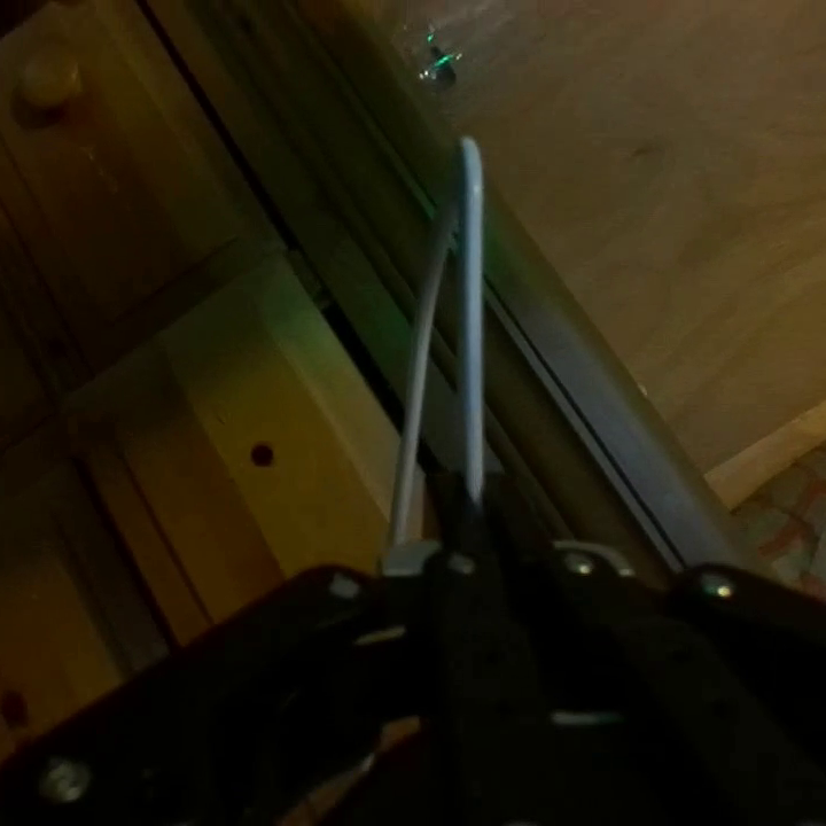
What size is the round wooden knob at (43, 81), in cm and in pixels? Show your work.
Actual size: about 4.4 cm
Endpoints: (20, 96), (76, 63)
Apparent size = sqrt((76 - 20)^2 + (96 - 63)^2) = 65 px
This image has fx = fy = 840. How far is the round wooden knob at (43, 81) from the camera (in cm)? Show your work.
Distance = focal length * actual size / apparent size = 840 * 4.4 / 65 = 56.9 cm
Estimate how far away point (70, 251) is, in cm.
56.5
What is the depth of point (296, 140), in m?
0.526
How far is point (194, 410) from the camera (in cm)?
43.9
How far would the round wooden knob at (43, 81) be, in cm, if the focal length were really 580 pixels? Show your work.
Distance = focal length * actual size / apparent size = 580 * 4.4 / 65 = 39.3 cm
